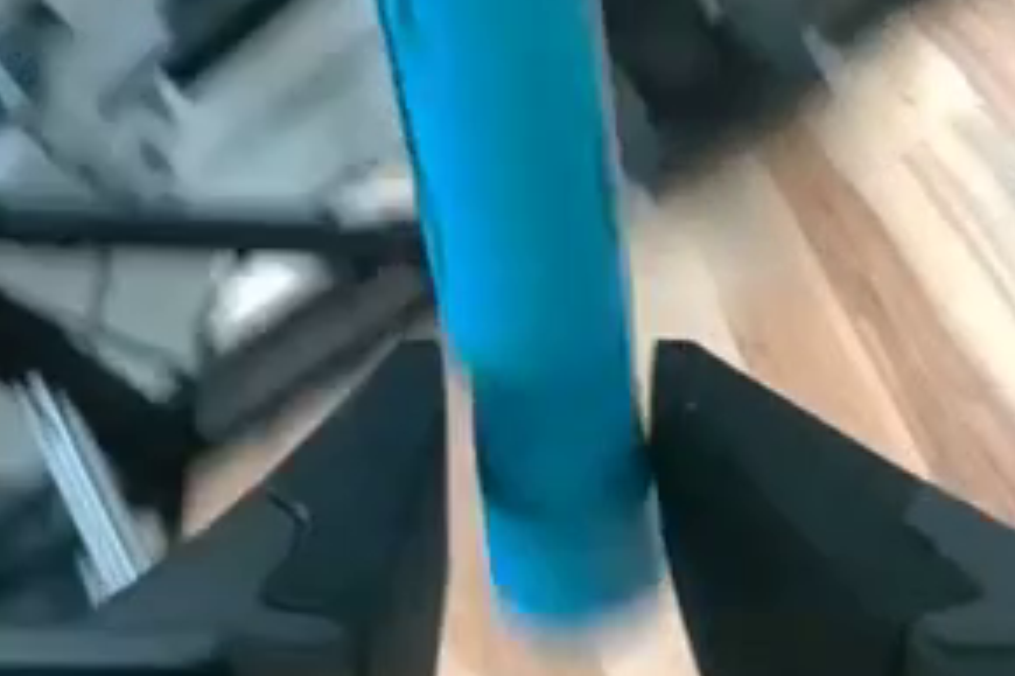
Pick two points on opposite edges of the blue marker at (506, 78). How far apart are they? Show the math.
Actual size ≈ 1.6 cm
Opposite edges: (400, 92), (604, 66)
Apparent size = √((604 − 400)² + (92 − 66)²) = 206 px
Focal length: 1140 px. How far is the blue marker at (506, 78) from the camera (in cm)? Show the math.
Depth = focal length × actual size / apparent size = 1140 × 1.6 / 206 = 8.9 cm
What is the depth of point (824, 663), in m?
0.067
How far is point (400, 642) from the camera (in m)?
0.072
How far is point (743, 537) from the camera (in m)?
0.079
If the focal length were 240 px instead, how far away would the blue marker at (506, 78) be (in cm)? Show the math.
Depth = focal length × actual size / apparent size = 240 × 1.6 / 206 = 1.9 cm
